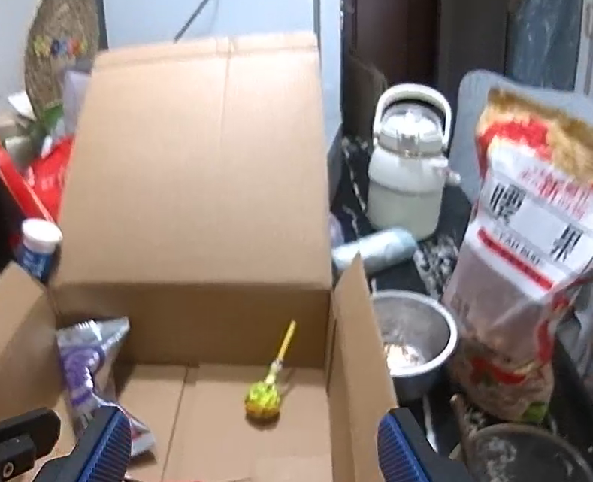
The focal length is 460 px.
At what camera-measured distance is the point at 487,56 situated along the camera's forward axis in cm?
285.0

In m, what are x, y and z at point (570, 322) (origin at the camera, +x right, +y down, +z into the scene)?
(1.008, 0.268, 1.458)

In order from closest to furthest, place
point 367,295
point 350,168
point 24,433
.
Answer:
point 24,433
point 367,295
point 350,168

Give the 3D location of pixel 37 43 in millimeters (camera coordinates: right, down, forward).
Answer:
(-327, -269, 498)

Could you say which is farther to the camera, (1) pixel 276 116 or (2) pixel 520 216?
(1) pixel 276 116

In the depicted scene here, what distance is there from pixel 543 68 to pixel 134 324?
2.031m

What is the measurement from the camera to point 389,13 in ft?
11.169

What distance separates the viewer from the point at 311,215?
365 mm

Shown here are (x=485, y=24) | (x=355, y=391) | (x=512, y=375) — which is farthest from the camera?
(x=485, y=24)

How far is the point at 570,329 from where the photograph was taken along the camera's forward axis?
1422 mm

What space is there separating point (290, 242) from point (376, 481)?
20.4 centimetres

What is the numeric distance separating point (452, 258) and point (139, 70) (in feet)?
1.384

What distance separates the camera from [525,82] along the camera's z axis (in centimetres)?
182.0

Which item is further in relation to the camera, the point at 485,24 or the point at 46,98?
the point at 485,24

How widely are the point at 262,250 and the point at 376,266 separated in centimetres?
20.1

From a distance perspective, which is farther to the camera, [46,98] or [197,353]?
[46,98]

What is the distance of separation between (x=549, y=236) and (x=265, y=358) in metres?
0.246

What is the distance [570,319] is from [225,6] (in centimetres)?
149.3

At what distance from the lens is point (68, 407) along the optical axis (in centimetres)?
33.5

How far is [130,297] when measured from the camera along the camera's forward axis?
0.349 meters

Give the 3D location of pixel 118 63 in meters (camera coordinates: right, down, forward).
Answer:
(-0.175, -0.184, 0.421)

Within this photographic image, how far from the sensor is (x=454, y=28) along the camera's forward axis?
10.554 feet

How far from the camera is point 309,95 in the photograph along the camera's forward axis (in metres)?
0.402
